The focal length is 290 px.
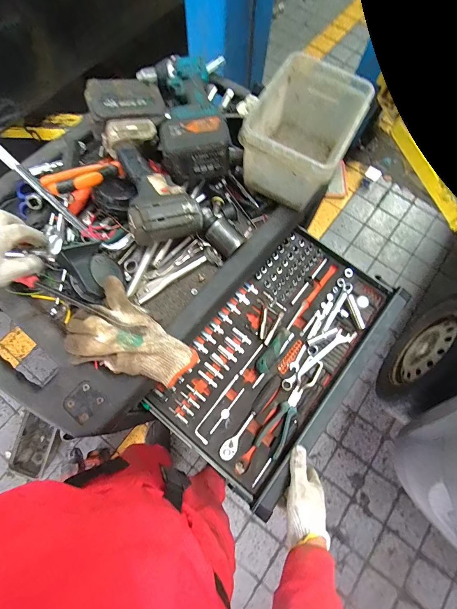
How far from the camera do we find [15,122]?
52.97 inches

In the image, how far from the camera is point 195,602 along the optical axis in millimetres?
259

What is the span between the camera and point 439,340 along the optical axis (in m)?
1.004

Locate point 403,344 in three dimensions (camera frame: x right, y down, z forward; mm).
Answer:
(723, 165, 1211)

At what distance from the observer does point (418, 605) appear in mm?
1091

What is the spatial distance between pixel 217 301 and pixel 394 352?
103.2cm

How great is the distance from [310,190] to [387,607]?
1.528 meters

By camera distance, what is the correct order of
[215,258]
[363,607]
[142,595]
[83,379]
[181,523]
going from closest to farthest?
[142,595], [181,523], [83,379], [215,258], [363,607]

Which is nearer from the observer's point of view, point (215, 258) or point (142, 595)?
point (142, 595)

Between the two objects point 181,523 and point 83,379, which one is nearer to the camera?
point 181,523

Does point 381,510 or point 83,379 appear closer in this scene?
point 83,379

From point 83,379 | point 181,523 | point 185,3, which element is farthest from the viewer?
point 185,3

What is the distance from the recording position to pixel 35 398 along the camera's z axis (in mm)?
435

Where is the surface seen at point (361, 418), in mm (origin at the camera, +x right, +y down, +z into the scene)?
(594, 508, 1308)

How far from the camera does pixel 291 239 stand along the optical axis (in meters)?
0.721

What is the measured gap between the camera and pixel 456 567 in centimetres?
110.0

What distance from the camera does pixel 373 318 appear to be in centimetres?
65.7

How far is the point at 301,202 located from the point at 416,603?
1522 mm

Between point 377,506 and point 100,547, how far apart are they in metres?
1.335

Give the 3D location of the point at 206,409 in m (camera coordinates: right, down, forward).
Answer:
(-0.045, 0.218, 0.611)

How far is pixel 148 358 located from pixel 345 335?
1.442 ft

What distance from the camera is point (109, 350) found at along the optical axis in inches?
15.98

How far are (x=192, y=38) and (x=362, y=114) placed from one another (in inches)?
32.69
